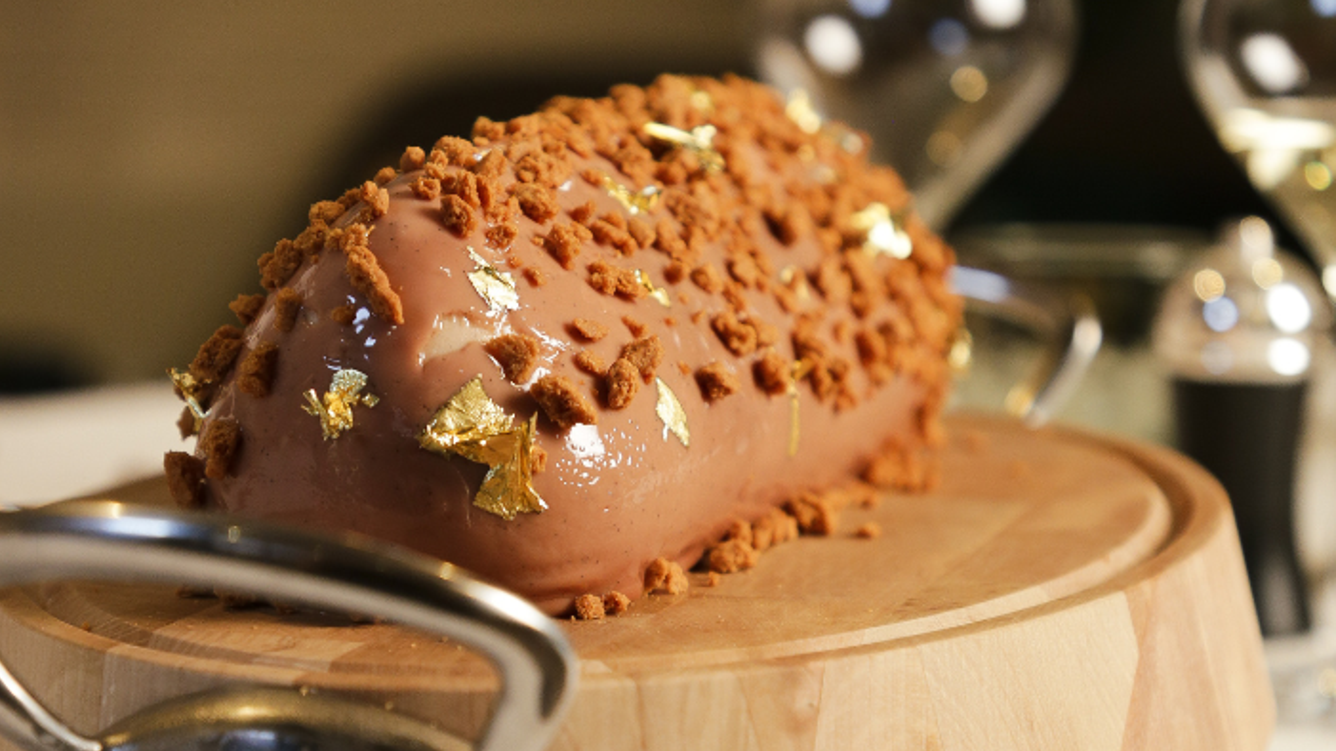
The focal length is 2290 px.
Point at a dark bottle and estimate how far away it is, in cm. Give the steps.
Position in the image: (1253, 481)
Edges: (1228, 382), (1293, 631)
Apparent size = √((1293 − 1228)² + (631 − 382)²) = 257 px
Actual size ≈ 7.6 cm
Distance from the camera = focal length × actual size / apparent size = 2290 × 7.6 / 257 = 67.7 cm
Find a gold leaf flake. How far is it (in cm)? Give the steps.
Position in the image: (488, 448)
Edges: (452, 395), (534, 511)
Apparent size = √((534 − 452)² + (511 − 395)²) = 142 px
Actual size ≈ 2.6 cm
Distance from the camera = focal length × actual size / apparent size = 2290 × 2.6 / 142 = 41.9 cm
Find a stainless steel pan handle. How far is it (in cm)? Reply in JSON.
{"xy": [233, 570], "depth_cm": 33.7}
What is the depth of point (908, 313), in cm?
57.0
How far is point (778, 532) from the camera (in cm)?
49.7
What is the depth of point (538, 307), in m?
0.439
